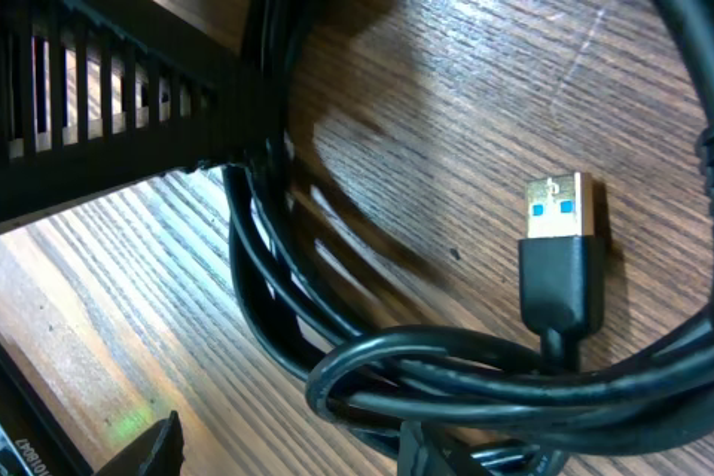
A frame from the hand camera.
the black USB plug lateral offset from jaws (cm; positive means right) = +5.1
the black USB plug depth estimate (cm) = 9.3
